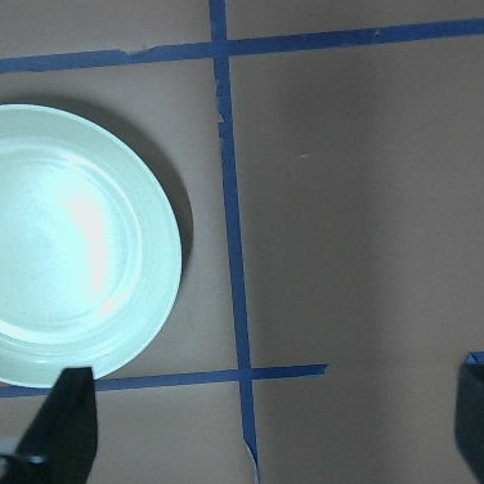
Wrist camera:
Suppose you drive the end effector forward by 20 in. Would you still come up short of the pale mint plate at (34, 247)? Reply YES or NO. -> NO
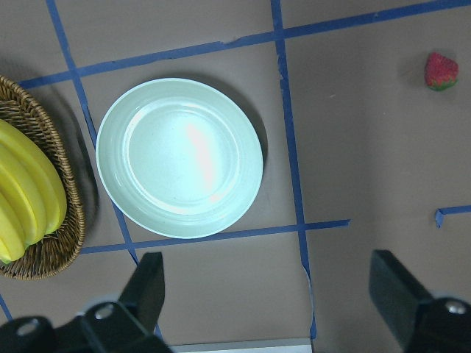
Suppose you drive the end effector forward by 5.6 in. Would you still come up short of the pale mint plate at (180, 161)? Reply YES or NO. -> YES
